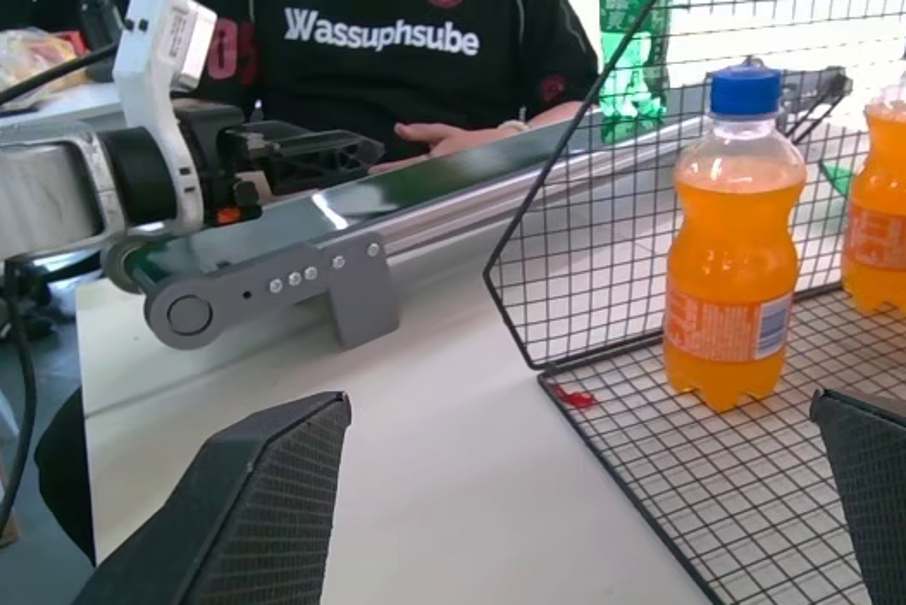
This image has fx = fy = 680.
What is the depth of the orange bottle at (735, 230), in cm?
31.2
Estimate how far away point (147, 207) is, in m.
0.343
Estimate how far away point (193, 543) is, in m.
0.061
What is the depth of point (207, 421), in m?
0.378
